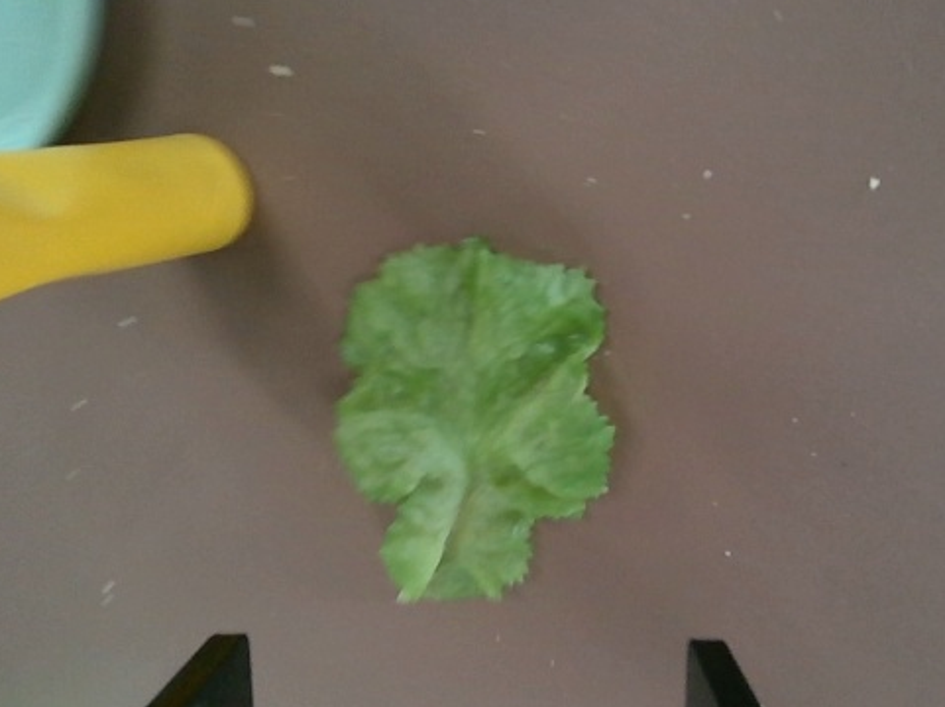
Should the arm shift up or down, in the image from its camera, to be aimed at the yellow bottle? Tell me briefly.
Go up.
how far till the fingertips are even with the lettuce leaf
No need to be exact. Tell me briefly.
0.14 m from the fingertips.
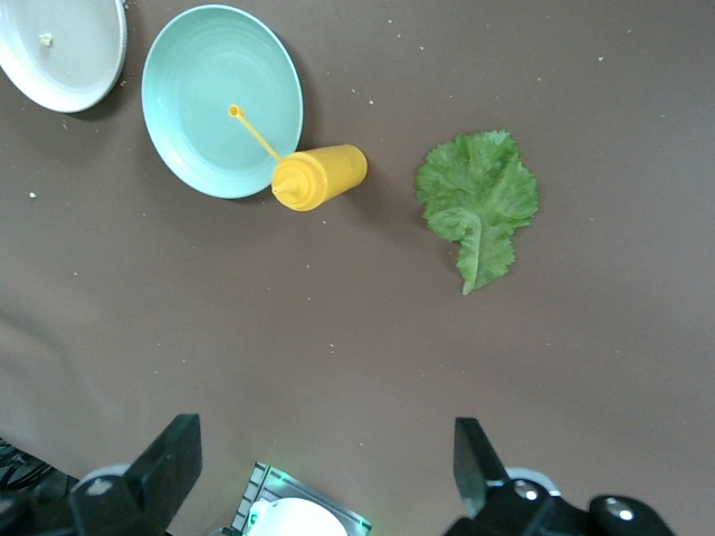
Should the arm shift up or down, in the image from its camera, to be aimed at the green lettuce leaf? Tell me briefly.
Go up.
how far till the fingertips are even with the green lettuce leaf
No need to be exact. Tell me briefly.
0.29 m from the fingertips.
